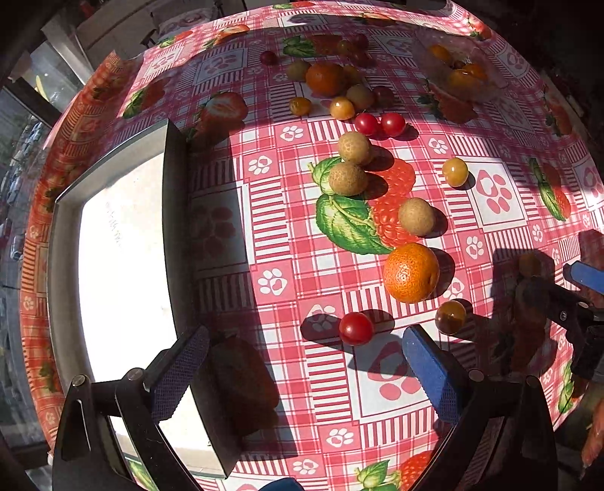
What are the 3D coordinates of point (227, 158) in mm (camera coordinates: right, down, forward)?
(-66, -86, 181)

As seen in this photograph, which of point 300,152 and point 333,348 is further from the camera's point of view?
point 300,152

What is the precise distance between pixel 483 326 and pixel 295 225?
6.53 inches

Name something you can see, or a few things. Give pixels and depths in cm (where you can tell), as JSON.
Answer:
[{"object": "shallow metal tray", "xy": [64, 242]}, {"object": "yellow tomato", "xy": [455, 172], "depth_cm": 14.3}, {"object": "red cherry tomato", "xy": [355, 328], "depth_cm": 12.9}]

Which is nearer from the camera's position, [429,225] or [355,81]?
[429,225]

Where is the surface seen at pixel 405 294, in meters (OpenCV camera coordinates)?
(0.057, 0.021, 0.123)

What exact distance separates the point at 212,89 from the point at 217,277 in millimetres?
219

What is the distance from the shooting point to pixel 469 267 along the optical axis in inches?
5.74

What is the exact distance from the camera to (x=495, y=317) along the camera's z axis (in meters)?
0.136

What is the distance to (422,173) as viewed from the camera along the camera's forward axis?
0.535ft

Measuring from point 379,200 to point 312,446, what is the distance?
19.1cm

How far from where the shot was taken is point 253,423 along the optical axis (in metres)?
0.138

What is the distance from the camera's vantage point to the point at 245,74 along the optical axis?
0.674 feet

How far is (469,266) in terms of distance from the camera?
0.146m

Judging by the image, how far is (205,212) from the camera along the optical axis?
172 millimetres

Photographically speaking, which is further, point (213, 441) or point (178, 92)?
point (178, 92)

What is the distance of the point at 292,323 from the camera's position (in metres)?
0.151

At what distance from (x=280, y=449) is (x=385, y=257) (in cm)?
16.5
